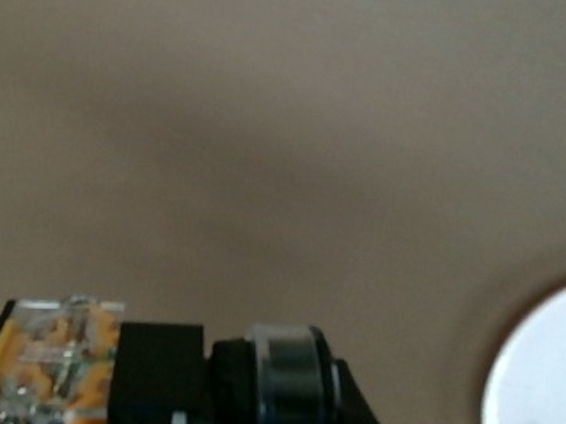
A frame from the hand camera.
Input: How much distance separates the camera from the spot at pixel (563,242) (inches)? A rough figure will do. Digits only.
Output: 17
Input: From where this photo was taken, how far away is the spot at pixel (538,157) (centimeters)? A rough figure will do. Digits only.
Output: 41
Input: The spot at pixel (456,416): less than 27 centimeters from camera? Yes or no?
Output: No
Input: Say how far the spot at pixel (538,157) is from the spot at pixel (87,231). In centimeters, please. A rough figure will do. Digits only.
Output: 27
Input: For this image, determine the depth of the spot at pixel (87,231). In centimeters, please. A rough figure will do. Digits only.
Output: 42
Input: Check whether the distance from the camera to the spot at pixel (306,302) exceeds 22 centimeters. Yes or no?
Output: Yes
